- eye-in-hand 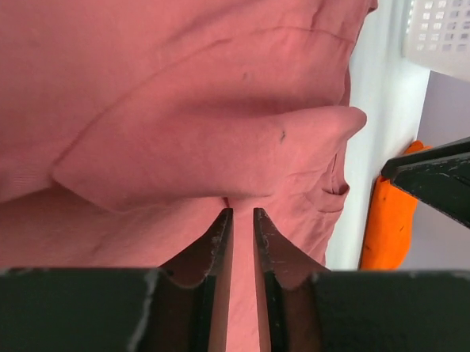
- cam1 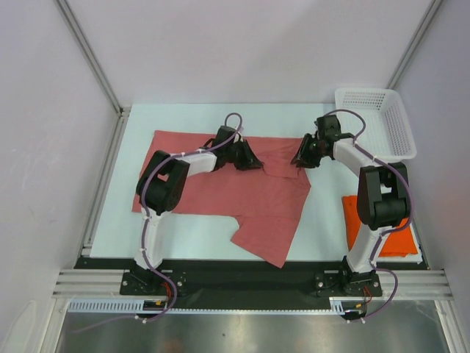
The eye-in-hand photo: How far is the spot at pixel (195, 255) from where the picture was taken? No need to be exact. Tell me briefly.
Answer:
9 centimetres.
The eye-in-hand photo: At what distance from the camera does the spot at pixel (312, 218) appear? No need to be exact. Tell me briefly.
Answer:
It's roughly 27 centimetres from the lens.
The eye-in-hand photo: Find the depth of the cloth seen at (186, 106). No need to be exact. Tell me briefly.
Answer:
Maybe 13 centimetres.
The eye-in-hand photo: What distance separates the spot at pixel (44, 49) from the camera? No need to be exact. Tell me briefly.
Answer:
About 9 centimetres.
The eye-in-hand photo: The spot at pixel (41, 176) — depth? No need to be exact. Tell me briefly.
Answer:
It's about 10 centimetres away.
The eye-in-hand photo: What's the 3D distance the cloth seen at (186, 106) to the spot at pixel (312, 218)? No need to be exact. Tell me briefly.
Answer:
My estimate is 17 centimetres.
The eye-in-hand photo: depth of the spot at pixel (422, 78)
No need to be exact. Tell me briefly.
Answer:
48 centimetres.
